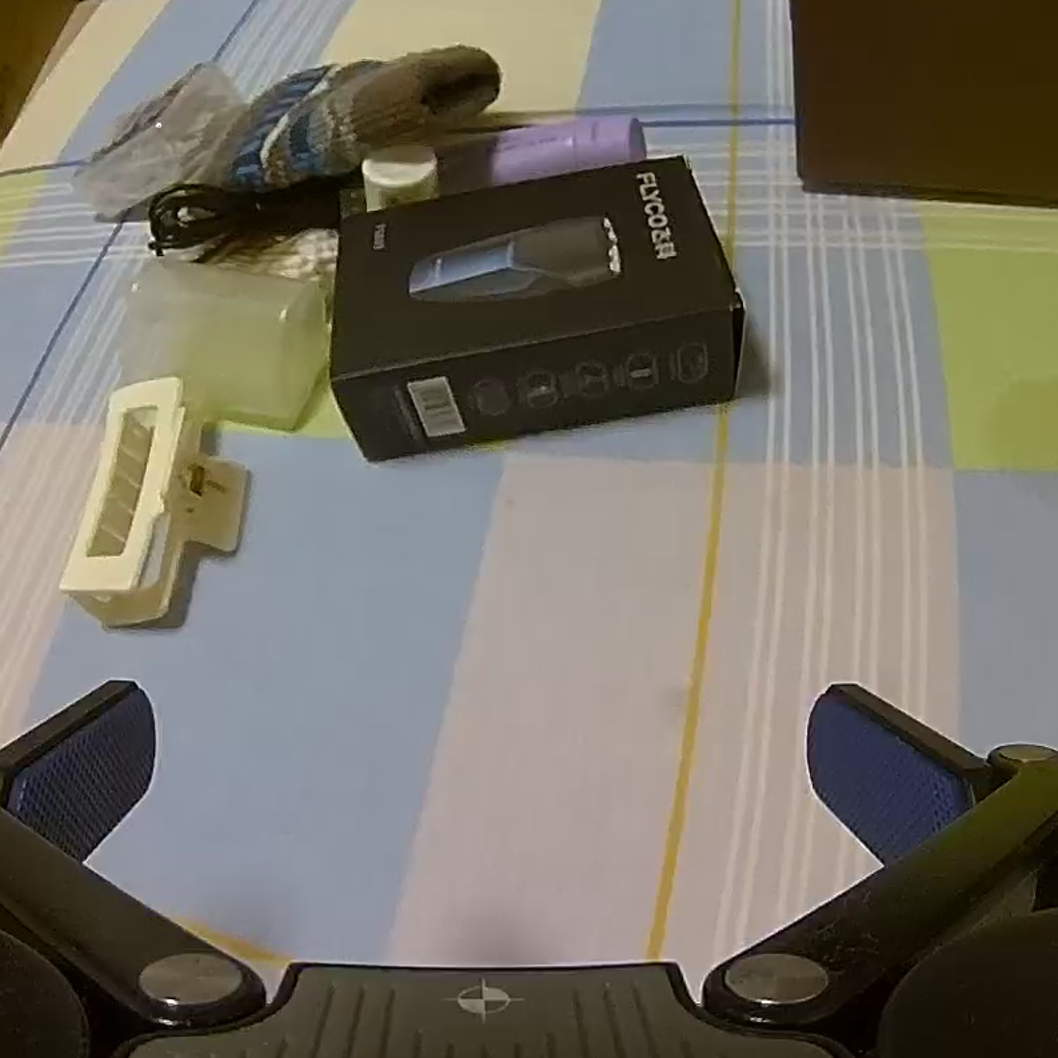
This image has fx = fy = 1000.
From one end to the other, the black rectangular box is roughly 12.7 cm.
The black rectangular box has a width of 8.5 cm.
The purple tube is at a depth of 37.2 cm.
The black rectangular box is at a depth of 30.4 cm.
